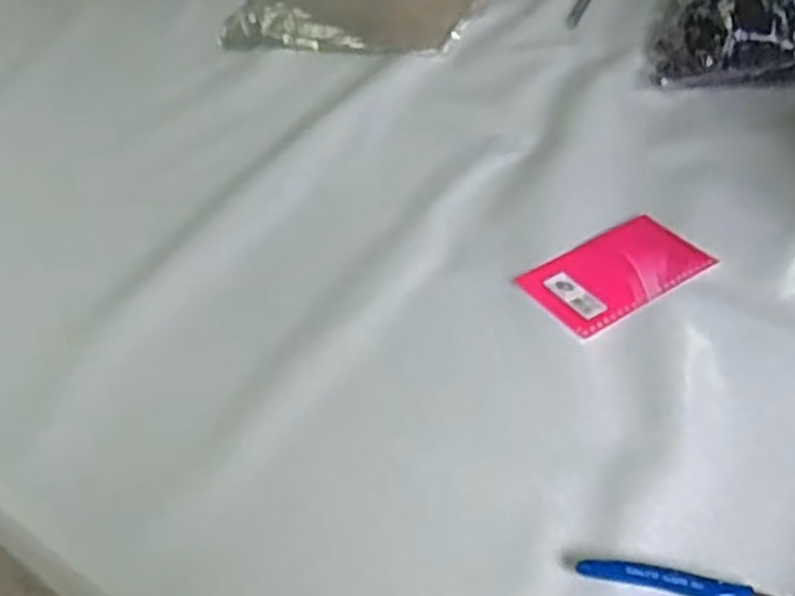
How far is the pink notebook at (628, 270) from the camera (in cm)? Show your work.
Endpoints: (516, 283), (716, 261)
Real size ≈ 14.8 cm
Size in the image = √((716 − 516)² + (283 − 261)²) = 201 px
Focal length ≈ 860 px
Distance = focal length × real size ÷ size in the image = 860 × 14.8 ÷ 201 = 63.3 cm
